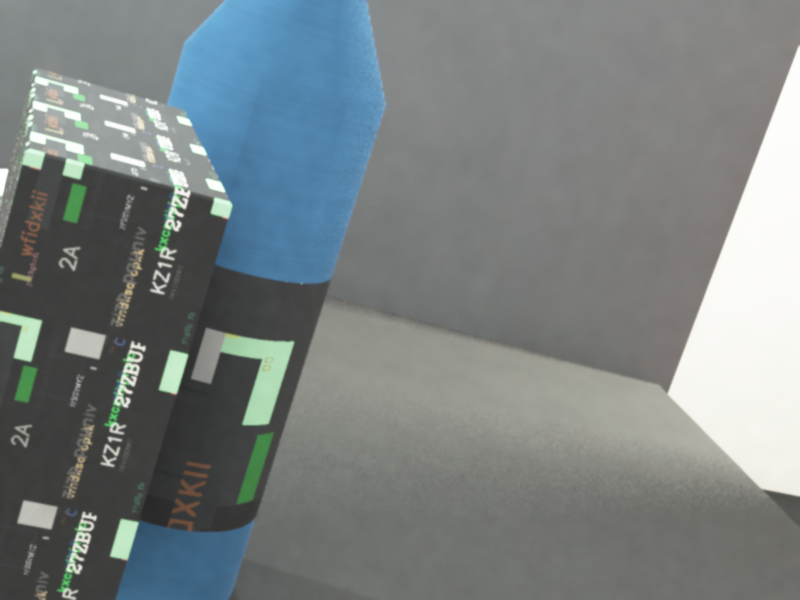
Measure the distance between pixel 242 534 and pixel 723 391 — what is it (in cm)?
319.5

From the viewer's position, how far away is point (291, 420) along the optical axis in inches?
35.89

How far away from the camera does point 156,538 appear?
59.9 centimetres

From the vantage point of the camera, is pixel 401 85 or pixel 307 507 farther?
pixel 401 85

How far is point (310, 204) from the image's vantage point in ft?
1.887

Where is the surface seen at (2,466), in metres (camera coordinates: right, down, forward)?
(-0.115, 0.048, 0.410)

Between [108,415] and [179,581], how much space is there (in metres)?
0.214

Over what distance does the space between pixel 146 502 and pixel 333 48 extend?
20.3 cm

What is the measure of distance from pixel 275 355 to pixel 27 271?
20.7cm

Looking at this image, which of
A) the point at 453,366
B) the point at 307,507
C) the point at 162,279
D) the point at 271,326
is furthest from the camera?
the point at 453,366

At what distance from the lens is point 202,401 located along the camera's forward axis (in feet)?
1.921

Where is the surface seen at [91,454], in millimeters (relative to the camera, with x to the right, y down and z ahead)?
(-90, 45, 415)

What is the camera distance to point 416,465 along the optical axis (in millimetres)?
904

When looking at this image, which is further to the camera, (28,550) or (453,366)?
(453,366)

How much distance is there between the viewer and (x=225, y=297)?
57.5 centimetres

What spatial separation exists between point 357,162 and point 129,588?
0.672 feet

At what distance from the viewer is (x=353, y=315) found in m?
1.226

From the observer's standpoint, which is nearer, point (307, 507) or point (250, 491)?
point (250, 491)

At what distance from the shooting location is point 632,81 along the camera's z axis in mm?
1256

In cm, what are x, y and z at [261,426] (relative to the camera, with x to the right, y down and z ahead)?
(-5.9, 5.4, 60.4)

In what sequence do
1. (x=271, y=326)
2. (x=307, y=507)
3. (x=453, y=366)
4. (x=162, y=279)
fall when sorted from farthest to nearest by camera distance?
1. (x=453, y=366)
2. (x=307, y=507)
3. (x=271, y=326)
4. (x=162, y=279)

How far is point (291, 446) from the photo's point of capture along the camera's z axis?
86.5cm

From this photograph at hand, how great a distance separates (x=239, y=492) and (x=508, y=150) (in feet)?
2.299
